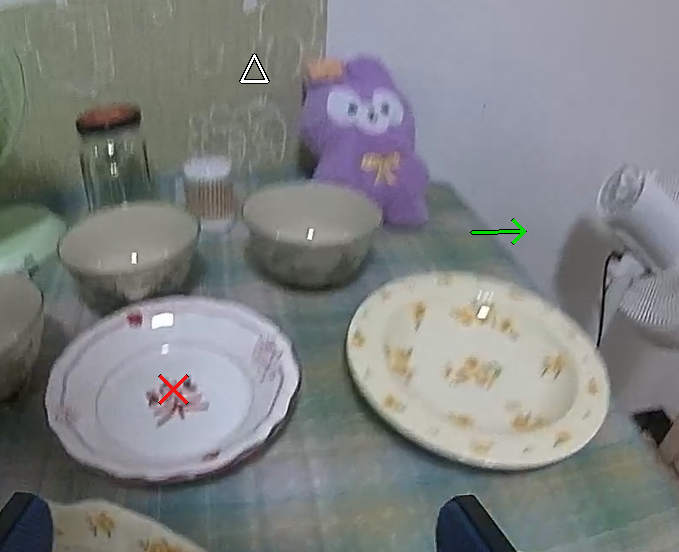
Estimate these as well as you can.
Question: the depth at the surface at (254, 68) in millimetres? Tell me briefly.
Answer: Close to 612 millimeters.

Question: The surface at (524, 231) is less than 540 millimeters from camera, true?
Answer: no

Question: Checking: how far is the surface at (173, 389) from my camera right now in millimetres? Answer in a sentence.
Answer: It's 356 millimeters away.

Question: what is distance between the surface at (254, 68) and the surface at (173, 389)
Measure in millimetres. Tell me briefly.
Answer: About 427 millimeters apart.

